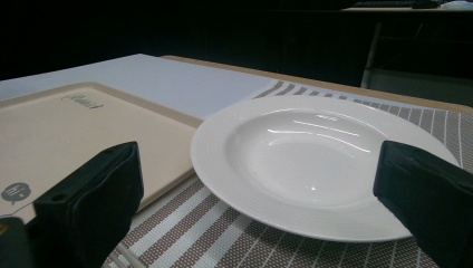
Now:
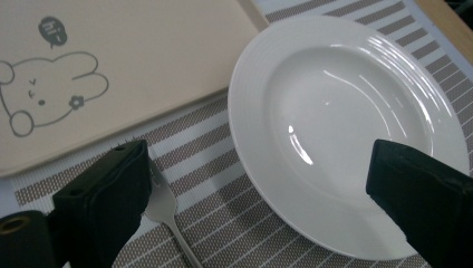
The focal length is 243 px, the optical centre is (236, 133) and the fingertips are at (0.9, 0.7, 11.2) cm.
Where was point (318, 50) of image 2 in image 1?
[257, 119]
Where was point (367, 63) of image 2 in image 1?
[304, 114]
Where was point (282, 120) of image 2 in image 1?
[255, 174]
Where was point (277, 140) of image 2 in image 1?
[257, 186]
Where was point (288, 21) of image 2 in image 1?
[221, 110]
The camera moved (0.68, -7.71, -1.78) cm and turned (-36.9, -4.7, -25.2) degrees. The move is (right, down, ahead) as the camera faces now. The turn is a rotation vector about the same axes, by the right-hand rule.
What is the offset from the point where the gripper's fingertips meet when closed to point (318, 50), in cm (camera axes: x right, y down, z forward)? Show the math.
Match in image 1: (257, 119)
Lens distortion: small
Without the rotation = (257, 119) rotated by (36.9, 4.7, 25.2) degrees = (333, -46)
Parallax in y = -46 - 50 = -96 px
Pixels from centre = -46 - 133 = -179 px
Depth = (focal length × move down - pixels from centre × move ahead) / parallax = (243 × (-7.71) - (-179) × (-1.78)) / (-96) = (-1873.53 - 318.62) / (-96) = -2192.15 / (-96) = 22.8 cm
Right of the camera = (x - centre x) × depth / focal length = (318 - 236) × 22.8 / 243 = 7.7 cm
Down from the camera = (y - centre y) × depth / focal length = (50 - 133) × 22.8 / 243 = -7.8 cm
From the fingertips = (right, down, depth) - fingertips = (7.7, -7.8, 22.8) - (0.9, 0.7, 11.2) = (6.8, -8.5, 11.6) cm
Would closing now pinch that exact spot? no
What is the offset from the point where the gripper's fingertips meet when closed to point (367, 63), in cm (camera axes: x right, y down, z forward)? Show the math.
Match in image 1: (304, 114)
Lens distortion: small
Without the rotation = (304, 114) rotated by (36.9, 4.7, 25.2) degrees = (391, -25)
Parallax in y = -25 - 63 = -88 px
Pixels from centre = -25 - 133 = -158 px
Depth = (focal length × move down - pixels from centre × move ahead) / parallax = (243 × (-7.71) - (-158) × (-1.78)) / (-88) = (-1873.53 - 281.24) / (-88) = -2154.77 / (-88) = 24.5 cm
Right of the camera ≈ 13.4 cm
Down from the camera ≈ -7.2 cm
From the fingertips = (right, down, depth) - fingertips = (13.4, -7.2, 24.5) - (0.9, 0.7, 11.2) = (12.5, -7.9, 13.3) cm
Would closing now pinch that exact spot? no
